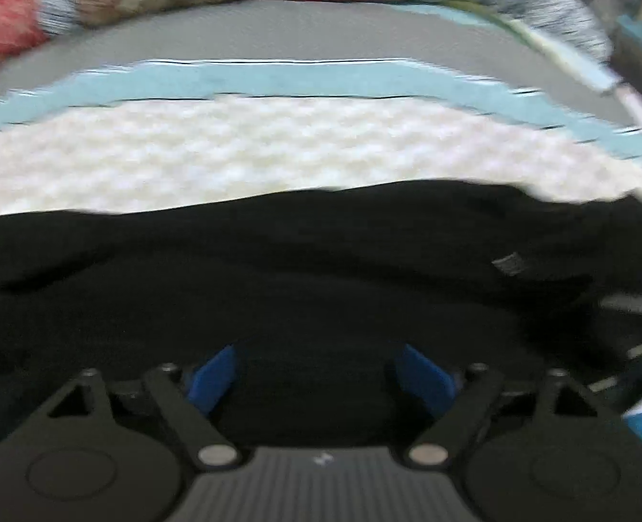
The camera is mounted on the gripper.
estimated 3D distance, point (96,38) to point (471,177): 56.1 cm
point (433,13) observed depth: 47.4 cm
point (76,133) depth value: 28.0 cm
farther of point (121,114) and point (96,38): point (96,38)
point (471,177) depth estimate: 26.9 cm
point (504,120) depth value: 32.5 cm
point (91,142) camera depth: 27.5 cm
